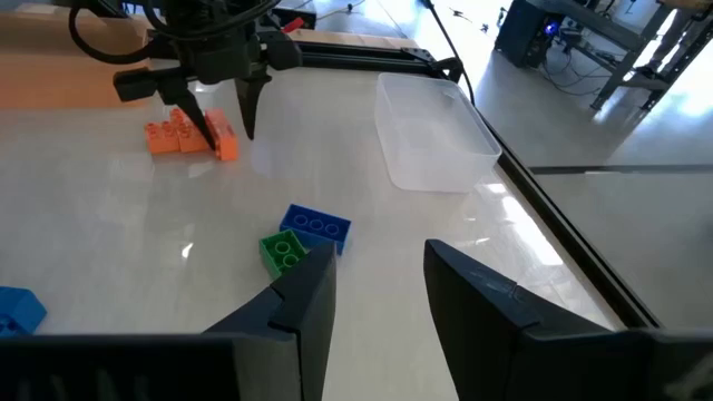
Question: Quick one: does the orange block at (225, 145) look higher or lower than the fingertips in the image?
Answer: The orange block at (225, 145) is higher in the image.

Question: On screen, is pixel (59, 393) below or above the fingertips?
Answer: In the picture, pixel (59, 393) is below the fingertips.

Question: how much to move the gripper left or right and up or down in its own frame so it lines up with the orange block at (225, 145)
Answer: It's 15.8 centimetres left and 3.5 centimetres down.

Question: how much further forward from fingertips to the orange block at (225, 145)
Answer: 31.2 centimetres along the approach axis.

